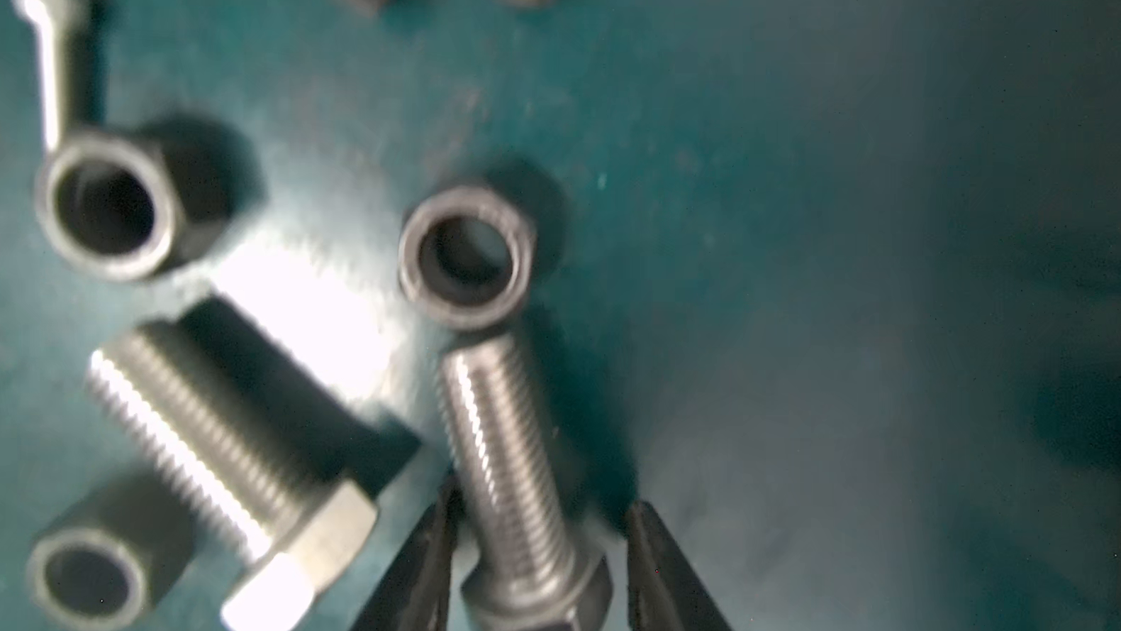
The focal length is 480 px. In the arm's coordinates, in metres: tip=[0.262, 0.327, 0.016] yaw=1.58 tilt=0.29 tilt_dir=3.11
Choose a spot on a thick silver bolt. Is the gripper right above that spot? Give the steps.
Thick silver bolt: at (296, 526)
Spot straight below the gripper: (529, 532)
Gap right in the image ~ -0.038 m
Gap up in the image ~ 0.014 m
Image right, in the arm's axes = (cos(yaw), sin(yaw)) = (cos(1.58), sin(1.58)) = (-0.009, 1.000)
Image up, in the arm's axes = (-sin(yaw), cos(yaw)) = (-1.000, -0.009)
Move = gap right * image right + gap up * image up = -0.038 * (-0.009, 1.000) + 0.014 * (-1.000, -0.009) = (-0.014, -0.038) m
New position = tip + move = (0.262, 0.327) + (-0.014, -0.038) = (0.248, 0.289) m
Length of the move = sqrt((-0.014)**2 + (-0.038)**2) = 0.040 m
Lined up (within 0.02 m)? 0.040 >= 0.02, so no
